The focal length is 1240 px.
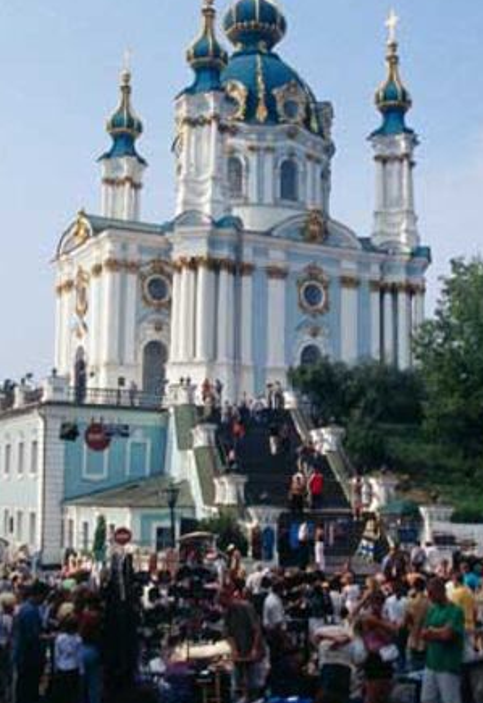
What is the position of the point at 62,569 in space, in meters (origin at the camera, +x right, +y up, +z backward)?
(-4.30, -5.23, -30.00)

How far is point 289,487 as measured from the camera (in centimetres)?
3131

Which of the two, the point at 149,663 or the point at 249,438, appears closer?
the point at 149,663

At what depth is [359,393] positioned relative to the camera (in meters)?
42.2

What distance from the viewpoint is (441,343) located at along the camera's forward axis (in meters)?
40.2

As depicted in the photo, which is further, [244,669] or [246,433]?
[246,433]

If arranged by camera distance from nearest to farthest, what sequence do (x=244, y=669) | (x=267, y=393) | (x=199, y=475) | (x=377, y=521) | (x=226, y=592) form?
(x=244, y=669) → (x=226, y=592) → (x=377, y=521) → (x=199, y=475) → (x=267, y=393)

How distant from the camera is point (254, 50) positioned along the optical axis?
56.0 m

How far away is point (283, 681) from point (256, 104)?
4452 centimetres

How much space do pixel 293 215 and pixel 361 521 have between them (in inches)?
963

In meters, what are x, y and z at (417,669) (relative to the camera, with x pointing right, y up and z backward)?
(1.78, -3.21, -12.65)

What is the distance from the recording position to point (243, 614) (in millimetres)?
11835

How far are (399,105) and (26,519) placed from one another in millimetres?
27391

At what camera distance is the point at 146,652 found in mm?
15925

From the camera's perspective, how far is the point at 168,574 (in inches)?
807

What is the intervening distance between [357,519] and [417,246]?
89.3 ft

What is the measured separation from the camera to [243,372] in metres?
48.8

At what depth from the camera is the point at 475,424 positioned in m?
38.2

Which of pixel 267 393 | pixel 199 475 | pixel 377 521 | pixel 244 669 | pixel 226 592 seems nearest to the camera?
pixel 244 669

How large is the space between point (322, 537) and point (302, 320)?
24525 mm

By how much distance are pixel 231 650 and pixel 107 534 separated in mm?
21500

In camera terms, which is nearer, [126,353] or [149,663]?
[149,663]

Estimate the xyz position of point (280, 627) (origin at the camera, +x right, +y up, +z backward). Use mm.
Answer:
(398, -2828, -12823)
